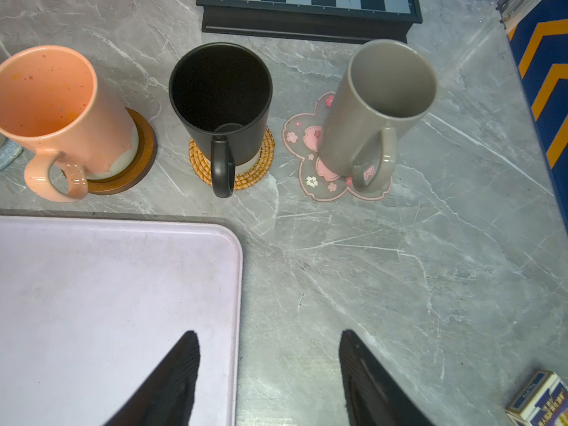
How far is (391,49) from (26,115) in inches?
13.79

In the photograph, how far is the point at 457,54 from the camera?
0.387 meters

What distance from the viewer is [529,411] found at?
25.1 centimetres

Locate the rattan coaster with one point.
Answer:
(265, 157)

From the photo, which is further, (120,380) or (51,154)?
(120,380)

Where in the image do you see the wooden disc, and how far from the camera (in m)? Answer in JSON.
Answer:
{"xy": [142, 148], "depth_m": 0.278}

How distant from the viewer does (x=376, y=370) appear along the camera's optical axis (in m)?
0.074

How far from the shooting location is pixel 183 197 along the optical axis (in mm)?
281

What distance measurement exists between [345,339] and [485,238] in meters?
0.314

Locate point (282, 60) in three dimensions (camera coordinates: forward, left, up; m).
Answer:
(0.347, 0.004, 0.211)

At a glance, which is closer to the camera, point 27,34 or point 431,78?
point 431,78

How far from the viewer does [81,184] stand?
0.218 metres

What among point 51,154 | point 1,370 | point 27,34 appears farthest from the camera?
point 27,34

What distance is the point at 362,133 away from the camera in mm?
224

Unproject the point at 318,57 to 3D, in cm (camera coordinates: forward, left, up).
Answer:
(35.6, -5.0, 21.8)

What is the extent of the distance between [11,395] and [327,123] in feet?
1.310

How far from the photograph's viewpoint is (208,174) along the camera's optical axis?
0.285 metres

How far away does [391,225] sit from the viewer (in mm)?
303

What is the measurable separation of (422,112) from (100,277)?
348 millimetres
